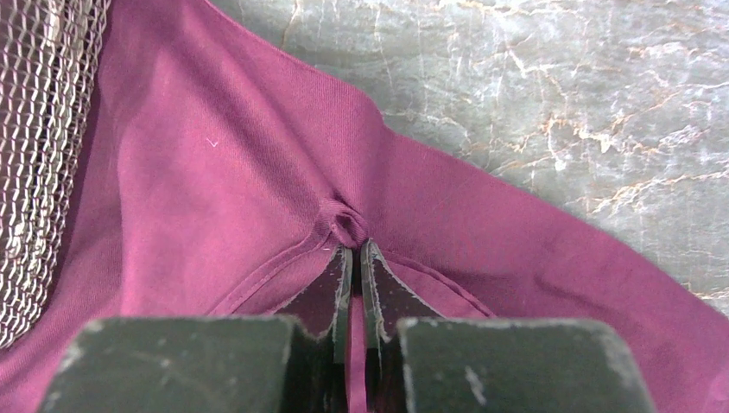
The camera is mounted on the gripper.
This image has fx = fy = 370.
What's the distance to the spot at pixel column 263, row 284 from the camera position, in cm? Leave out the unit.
17.6
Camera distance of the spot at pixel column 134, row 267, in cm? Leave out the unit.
18.1
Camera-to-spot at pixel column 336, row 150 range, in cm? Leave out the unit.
17.0
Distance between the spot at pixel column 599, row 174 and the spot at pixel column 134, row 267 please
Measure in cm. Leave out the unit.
24.1
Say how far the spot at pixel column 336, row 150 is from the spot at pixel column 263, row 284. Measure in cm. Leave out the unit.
7.2
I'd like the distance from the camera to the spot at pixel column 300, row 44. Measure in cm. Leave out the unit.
17.8
